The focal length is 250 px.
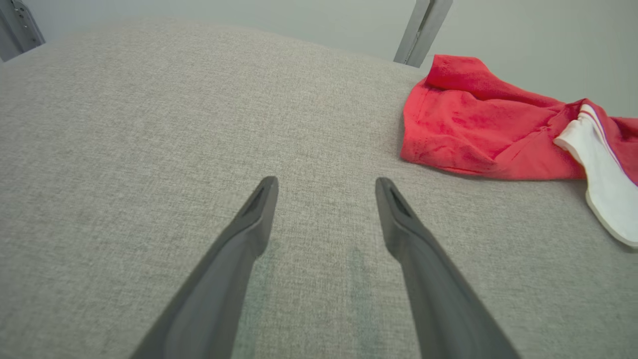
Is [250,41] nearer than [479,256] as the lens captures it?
No

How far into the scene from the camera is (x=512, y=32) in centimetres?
57.4

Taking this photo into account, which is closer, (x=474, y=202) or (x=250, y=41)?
(x=474, y=202)

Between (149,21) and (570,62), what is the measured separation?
947 mm

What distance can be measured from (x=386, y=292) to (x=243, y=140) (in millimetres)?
133

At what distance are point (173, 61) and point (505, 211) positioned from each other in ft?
1.039

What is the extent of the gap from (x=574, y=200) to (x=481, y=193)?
99 mm

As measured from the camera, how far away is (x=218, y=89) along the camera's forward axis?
0.687 ft

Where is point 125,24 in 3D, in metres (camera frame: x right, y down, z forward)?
(-0.238, -0.182, 0.287)

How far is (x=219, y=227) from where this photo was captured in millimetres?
132

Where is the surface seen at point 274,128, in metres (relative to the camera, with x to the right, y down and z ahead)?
(-0.034, -0.034, 0.189)

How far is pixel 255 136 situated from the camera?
0.180 meters

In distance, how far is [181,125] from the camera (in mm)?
174

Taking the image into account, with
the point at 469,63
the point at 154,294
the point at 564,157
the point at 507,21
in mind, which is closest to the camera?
the point at 154,294

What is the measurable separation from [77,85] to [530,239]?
36.4 centimetres

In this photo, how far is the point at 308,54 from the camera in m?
0.300

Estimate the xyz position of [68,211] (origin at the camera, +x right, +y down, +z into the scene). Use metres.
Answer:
(-0.132, 0.021, 0.122)

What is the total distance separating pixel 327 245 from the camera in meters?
0.137

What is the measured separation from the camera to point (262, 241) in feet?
0.278

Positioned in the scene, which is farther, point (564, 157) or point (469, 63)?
point (469, 63)

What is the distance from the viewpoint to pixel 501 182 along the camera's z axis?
0.197 meters

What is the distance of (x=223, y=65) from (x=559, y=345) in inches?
12.86

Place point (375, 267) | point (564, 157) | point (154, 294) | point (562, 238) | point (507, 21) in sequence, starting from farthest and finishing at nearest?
point (507, 21)
point (564, 157)
point (562, 238)
point (375, 267)
point (154, 294)
